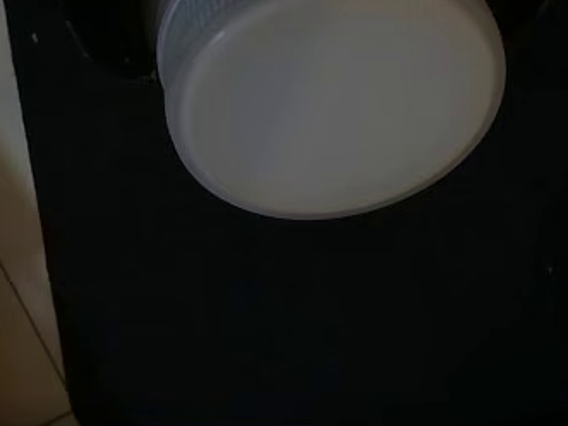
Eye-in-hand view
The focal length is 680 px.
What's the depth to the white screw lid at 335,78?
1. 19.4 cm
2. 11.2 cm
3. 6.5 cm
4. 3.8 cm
3

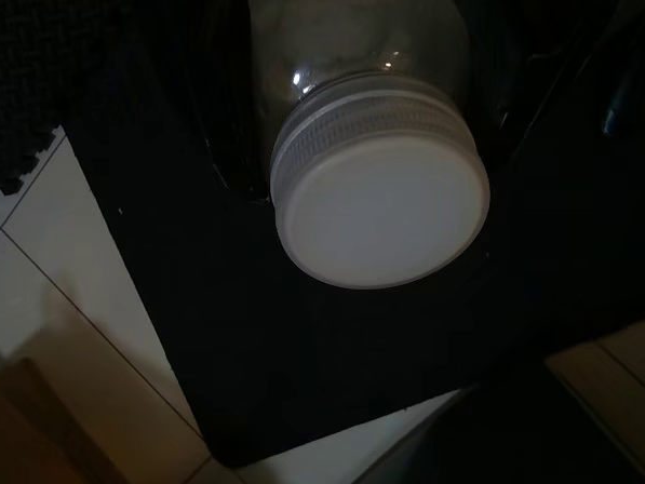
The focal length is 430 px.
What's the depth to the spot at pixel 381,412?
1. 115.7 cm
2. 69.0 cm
2

